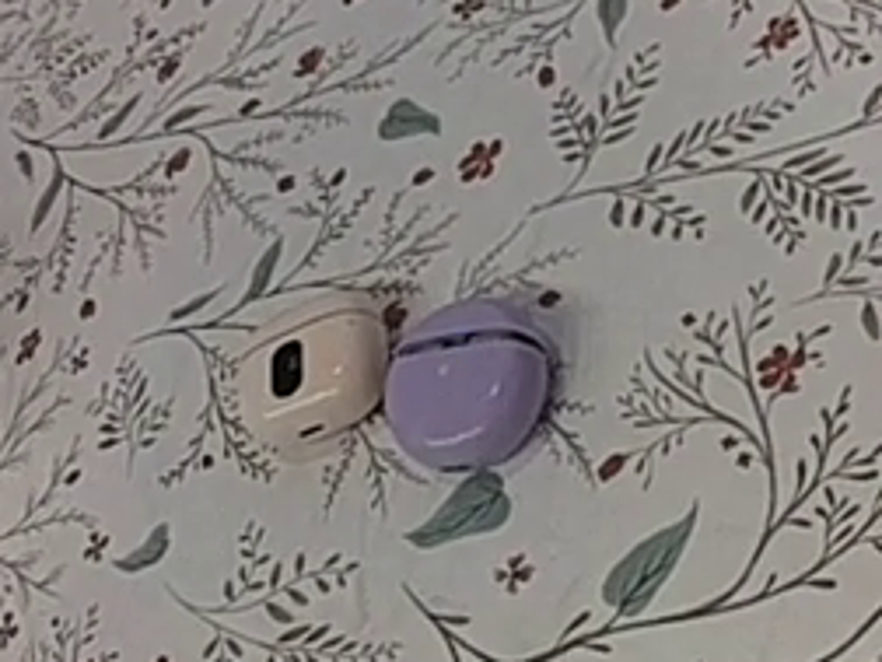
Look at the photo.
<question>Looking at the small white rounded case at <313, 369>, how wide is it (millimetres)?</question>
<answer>53 millimetres</answer>
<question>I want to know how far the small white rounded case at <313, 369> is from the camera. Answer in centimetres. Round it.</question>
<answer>34 centimetres</answer>
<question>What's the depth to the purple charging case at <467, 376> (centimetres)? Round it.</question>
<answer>31 centimetres</answer>
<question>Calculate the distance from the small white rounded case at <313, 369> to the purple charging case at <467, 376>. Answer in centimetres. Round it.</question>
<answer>6 centimetres</answer>
